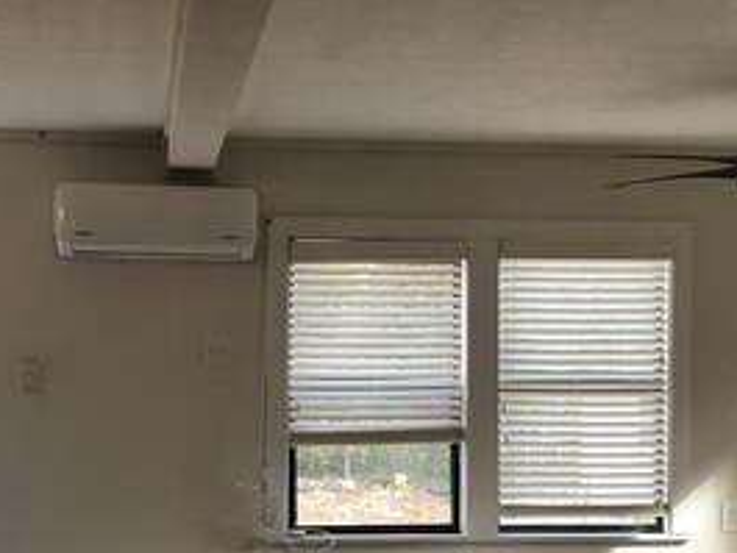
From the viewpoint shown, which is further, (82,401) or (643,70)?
(82,401)

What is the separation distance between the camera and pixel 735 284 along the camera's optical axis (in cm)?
536

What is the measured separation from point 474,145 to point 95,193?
5.37ft

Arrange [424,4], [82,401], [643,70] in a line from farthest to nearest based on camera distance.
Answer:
1. [82,401]
2. [643,70]
3. [424,4]

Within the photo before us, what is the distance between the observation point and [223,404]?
493 cm

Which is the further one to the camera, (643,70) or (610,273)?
(610,273)

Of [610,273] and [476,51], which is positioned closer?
[476,51]

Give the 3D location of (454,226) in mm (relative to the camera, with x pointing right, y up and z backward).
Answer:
(365, 206, -5154)

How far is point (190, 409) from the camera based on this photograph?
4.90 m

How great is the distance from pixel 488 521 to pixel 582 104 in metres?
1.80

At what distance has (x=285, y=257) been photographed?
5026 millimetres

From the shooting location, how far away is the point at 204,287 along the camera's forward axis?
4957 mm

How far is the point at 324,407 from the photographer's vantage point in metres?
5.03

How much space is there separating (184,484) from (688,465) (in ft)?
7.23

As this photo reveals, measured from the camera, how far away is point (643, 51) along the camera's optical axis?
3.78 meters

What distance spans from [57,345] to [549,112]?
2.17 meters

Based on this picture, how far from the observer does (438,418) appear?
5124mm

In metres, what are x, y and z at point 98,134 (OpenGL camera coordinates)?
(-1.11, 0.58, -4.90)

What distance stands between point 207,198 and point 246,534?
1408 mm

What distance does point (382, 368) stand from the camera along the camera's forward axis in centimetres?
510

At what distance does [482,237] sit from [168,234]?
136 centimetres

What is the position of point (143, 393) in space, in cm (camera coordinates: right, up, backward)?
(-94, -49, -487)

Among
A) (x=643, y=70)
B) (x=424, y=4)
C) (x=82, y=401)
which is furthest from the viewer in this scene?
(x=82, y=401)
